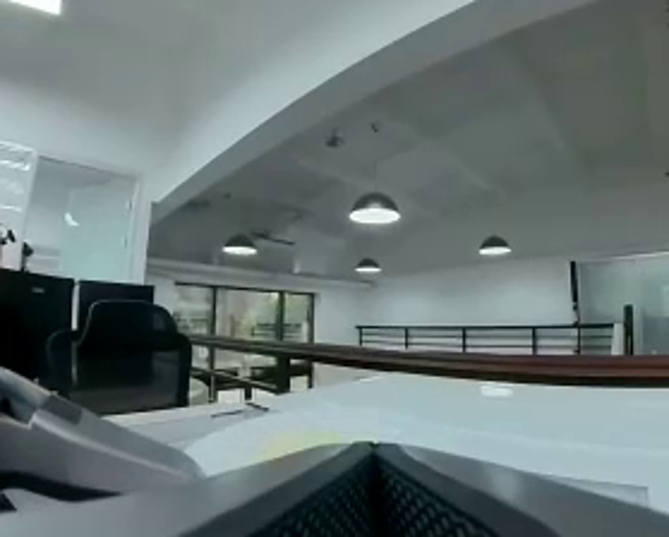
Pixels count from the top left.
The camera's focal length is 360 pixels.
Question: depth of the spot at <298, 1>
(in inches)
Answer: 75.8 inches

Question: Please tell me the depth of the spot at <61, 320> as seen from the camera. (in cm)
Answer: 134.9 centimeters

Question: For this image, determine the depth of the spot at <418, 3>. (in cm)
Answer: 121.2 centimeters

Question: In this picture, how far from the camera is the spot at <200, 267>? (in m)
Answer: 5.791 meters

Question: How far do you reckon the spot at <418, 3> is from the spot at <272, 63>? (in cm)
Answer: 107.7 centimeters

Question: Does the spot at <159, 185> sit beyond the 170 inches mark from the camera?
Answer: No

